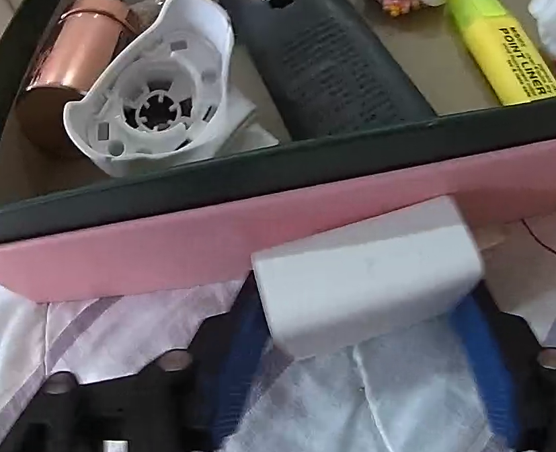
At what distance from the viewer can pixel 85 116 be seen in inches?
4.19

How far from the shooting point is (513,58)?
126 millimetres

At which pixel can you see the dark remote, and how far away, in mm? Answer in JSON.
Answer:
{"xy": [316, 54], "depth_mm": 130}

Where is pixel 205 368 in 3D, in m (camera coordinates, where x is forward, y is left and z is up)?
(0.083, 0.016, -0.030)

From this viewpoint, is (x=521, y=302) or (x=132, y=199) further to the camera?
(x=521, y=302)

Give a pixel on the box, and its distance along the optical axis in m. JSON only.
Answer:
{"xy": [236, 232], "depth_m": 0.096}

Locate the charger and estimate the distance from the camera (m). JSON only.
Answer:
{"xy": [370, 279], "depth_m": 0.088}

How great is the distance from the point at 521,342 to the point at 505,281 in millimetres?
39

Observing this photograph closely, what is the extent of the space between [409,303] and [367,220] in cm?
2.1

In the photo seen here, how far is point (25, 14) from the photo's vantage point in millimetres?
137

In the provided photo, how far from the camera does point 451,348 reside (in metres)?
0.108

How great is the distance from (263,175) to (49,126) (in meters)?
0.102

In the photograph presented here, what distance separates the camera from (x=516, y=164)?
0.083 metres

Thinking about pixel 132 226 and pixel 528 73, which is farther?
pixel 528 73

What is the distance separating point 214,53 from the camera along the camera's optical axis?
0.115 meters

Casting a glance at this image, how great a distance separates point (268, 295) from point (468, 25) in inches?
5.15

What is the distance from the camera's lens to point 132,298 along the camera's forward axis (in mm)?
132

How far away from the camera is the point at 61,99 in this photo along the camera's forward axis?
0.125 metres

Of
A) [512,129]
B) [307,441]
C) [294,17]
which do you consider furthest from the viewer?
[294,17]

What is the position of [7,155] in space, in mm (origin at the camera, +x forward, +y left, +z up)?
(127, 101, 21)
